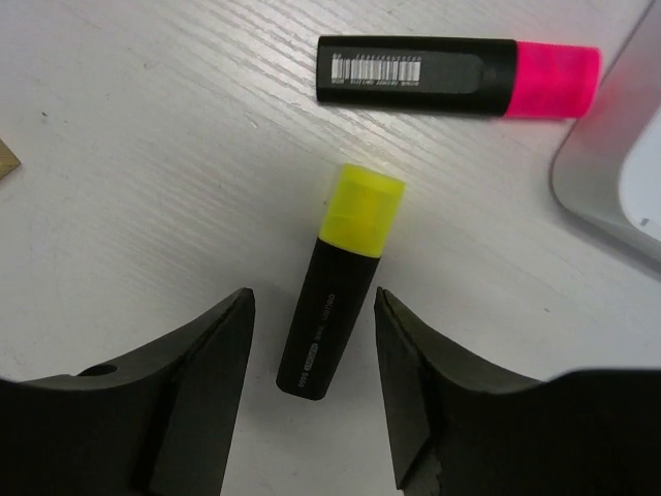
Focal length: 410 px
**Question:** Distance of the yellow highlighter from the lens?
**Answer:** 16 cm.

**Question:** Is the breadth of the yellow highlighter smaller than 6 cm? True or false?
**Answer:** True.

